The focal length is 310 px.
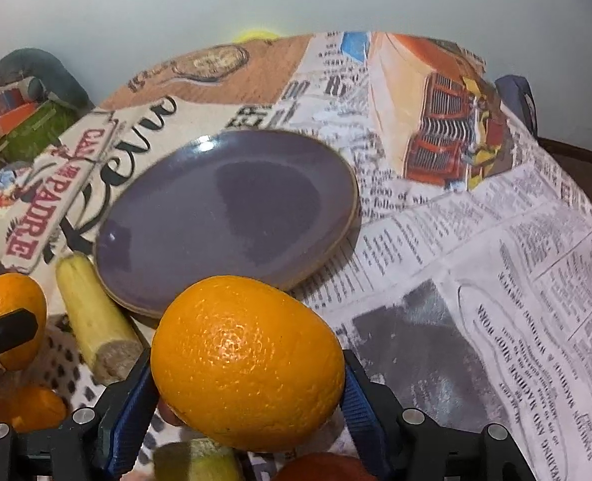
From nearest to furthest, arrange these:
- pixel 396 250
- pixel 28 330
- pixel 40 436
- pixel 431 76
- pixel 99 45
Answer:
pixel 40 436, pixel 28 330, pixel 396 250, pixel 431 76, pixel 99 45

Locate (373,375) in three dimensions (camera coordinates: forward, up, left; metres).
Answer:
(0.135, -0.063, -0.039)

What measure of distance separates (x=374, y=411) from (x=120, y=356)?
12.7 cm

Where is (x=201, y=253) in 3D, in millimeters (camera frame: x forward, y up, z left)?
(197, -8, 62)

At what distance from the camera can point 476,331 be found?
0.140 m

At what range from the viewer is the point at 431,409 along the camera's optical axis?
0.118 m

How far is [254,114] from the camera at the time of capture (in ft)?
1.140

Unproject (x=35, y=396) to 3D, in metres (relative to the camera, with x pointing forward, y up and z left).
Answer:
(0.108, -0.083, 0.141)

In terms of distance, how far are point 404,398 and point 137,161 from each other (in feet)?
1.067

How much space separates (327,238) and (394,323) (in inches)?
2.39

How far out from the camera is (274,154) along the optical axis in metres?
0.251

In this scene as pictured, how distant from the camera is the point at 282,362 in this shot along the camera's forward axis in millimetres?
77

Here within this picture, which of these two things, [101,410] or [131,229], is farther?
[131,229]

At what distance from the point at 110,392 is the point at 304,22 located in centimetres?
132.0

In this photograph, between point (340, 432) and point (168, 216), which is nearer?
point (340, 432)

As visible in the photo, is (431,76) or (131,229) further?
(431,76)

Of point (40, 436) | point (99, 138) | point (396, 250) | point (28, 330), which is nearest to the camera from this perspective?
point (40, 436)

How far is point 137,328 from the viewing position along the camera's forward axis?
0.165 meters

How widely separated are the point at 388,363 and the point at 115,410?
0.398 feet

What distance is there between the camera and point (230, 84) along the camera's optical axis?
413 mm

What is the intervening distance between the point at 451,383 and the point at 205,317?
4.73 inches

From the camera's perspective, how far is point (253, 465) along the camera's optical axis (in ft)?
0.357

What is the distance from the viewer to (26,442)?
0.042 metres
